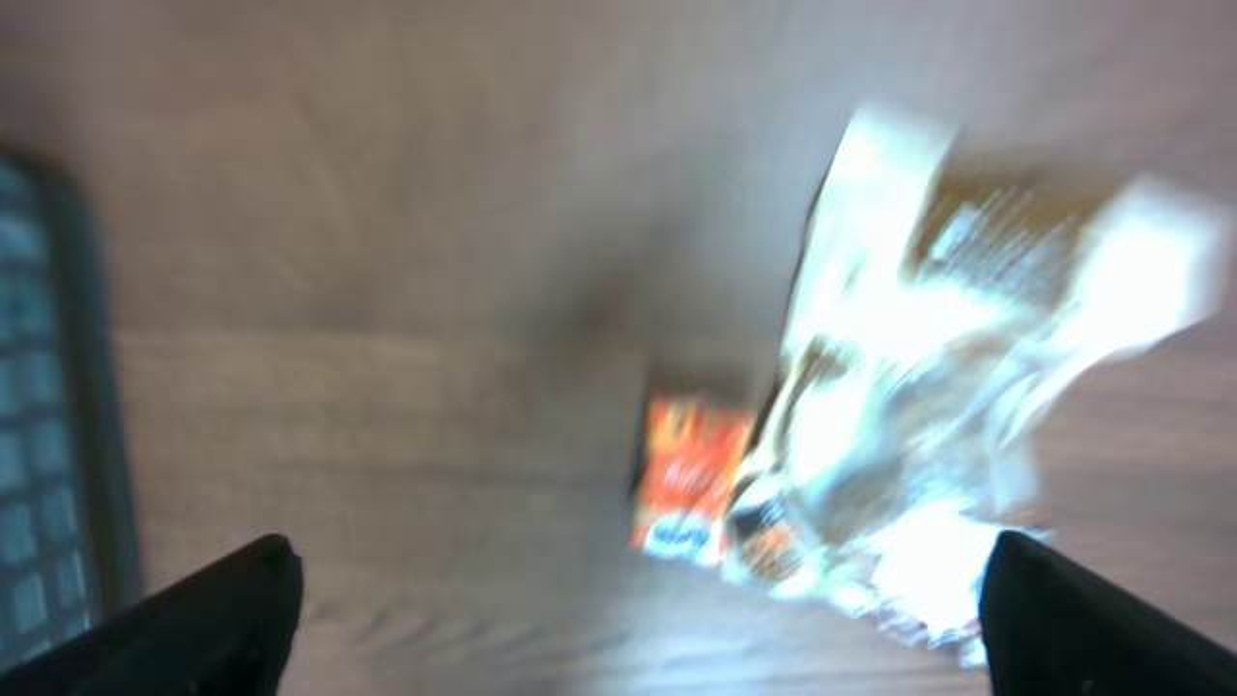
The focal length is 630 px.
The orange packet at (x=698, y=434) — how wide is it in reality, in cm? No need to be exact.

I'd put it at 5cm.

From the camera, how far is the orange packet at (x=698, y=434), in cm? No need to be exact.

The depth is 32cm.

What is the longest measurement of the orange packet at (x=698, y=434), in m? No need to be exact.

0.09m end to end.

